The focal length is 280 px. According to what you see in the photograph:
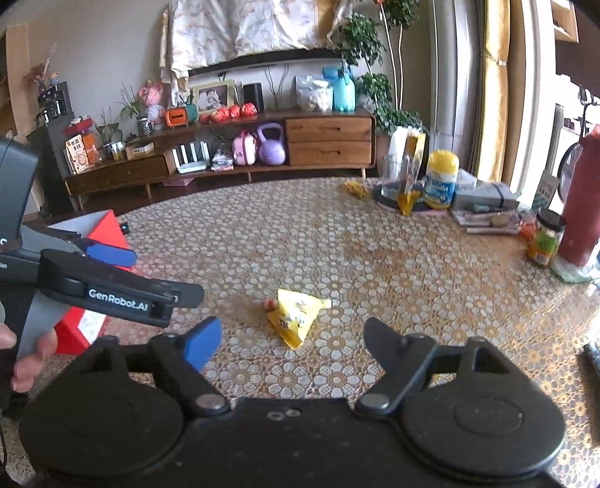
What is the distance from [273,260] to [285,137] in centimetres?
137.4

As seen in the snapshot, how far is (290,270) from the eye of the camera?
396mm

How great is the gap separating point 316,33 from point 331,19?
0.462ft

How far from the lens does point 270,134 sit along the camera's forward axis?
163.8cm

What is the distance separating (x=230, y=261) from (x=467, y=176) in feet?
1.611

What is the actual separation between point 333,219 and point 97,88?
2529mm

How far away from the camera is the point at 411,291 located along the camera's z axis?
1.120 ft

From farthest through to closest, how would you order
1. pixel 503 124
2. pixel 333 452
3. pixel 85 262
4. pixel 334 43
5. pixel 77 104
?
pixel 77 104 > pixel 334 43 > pixel 503 124 > pixel 85 262 > pixel 333 452

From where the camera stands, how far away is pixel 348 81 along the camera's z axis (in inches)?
55.24

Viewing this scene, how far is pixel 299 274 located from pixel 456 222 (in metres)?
0.323

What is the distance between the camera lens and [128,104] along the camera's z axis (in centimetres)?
174.4

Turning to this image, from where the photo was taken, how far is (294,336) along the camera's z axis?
29.1cm

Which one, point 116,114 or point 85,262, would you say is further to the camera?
point 116,114

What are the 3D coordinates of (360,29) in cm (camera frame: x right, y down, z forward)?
(37.4, -127.7, 115.4)

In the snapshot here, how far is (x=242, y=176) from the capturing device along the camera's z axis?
1985mm

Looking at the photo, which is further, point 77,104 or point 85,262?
point 77,104

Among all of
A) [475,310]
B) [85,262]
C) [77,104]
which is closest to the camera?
[85,262]

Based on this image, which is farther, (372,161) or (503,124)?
(372,161)

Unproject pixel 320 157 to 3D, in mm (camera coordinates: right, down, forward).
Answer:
(157, -599, 1624)

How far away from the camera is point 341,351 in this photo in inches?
11.15

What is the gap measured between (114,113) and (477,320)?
265.8 cm

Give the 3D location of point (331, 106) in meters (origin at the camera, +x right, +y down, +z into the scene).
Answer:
(0.227, -0.900, 1.509)

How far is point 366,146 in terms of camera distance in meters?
1.544
